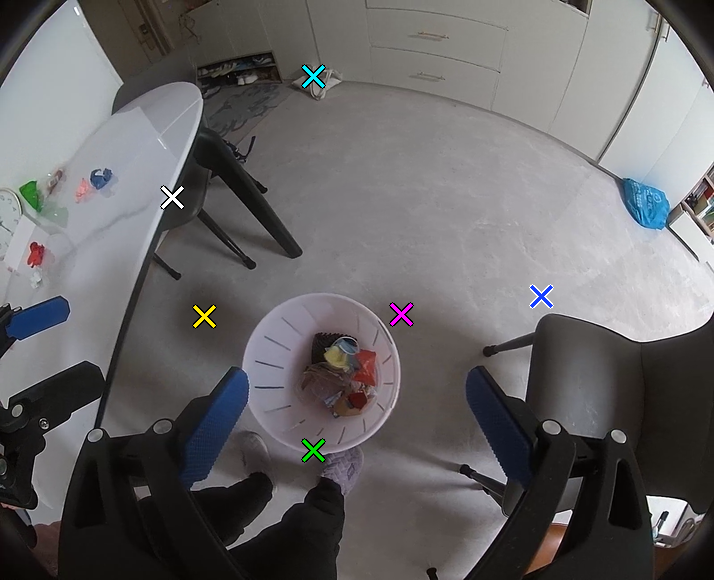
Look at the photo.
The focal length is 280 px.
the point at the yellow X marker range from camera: 103.2cm
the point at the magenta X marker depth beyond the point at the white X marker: 67.2cm
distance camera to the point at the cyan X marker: 144.6cm
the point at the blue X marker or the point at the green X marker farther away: The point at the blue X marker
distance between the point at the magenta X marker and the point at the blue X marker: 58.5cm
